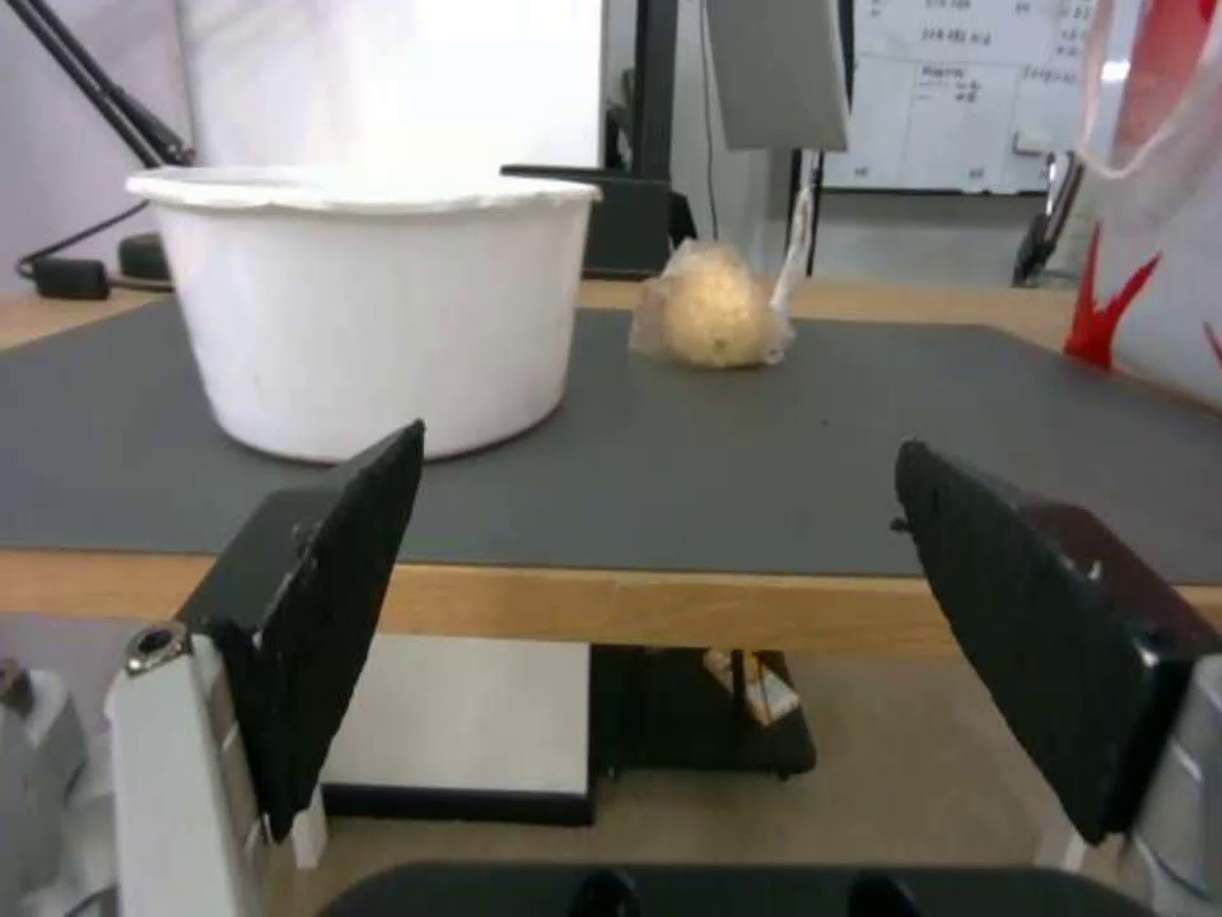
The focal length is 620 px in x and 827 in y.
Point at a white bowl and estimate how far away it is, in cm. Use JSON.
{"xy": [358, 307], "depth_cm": 26.2}
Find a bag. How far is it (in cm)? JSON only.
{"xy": [1147, 316], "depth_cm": 42.7}
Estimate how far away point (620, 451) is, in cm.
33.4
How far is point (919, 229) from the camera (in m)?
2.901
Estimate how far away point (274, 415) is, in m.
0.287
